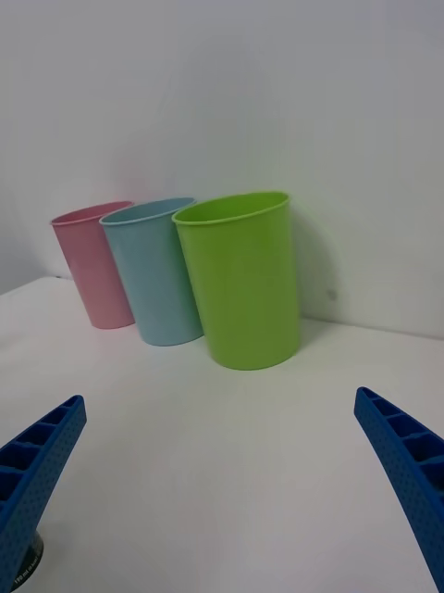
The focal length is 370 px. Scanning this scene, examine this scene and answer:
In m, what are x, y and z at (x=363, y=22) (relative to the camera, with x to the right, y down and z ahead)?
(0.163, -0.311, 0.405)

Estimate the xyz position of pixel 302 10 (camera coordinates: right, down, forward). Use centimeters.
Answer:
(10.1, -34.8, 43.4)

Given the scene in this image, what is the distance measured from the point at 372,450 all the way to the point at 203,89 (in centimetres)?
54.2

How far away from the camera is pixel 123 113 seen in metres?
0.67

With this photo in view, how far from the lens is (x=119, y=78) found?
641 millimetres

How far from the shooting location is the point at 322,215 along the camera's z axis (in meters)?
0.54

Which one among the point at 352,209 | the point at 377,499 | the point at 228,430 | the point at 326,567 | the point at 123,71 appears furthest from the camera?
the point at 123,71

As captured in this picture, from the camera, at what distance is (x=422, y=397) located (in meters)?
0.42

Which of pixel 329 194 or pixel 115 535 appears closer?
pixel 115 535

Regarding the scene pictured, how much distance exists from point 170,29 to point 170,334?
1.548 feet

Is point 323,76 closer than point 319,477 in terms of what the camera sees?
No

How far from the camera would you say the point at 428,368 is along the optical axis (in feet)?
1.50

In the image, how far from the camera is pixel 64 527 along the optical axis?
34.8 centimetres

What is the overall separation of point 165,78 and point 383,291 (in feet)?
1.58

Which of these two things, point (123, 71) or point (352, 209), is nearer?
point (352, 209)

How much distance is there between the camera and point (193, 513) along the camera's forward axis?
337 mm

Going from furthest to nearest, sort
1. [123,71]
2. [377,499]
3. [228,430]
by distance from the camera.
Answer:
[123,71] > [228,430] > [377,499]

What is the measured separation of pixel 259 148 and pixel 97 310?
1.393 ft

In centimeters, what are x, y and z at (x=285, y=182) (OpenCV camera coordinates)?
(10.1, -17.6, 54.5)

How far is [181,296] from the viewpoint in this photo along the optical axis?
591 millimetres

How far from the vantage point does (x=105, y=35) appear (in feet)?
2.03

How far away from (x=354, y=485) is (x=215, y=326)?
25.9 centimetres

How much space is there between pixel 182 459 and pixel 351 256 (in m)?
0.36
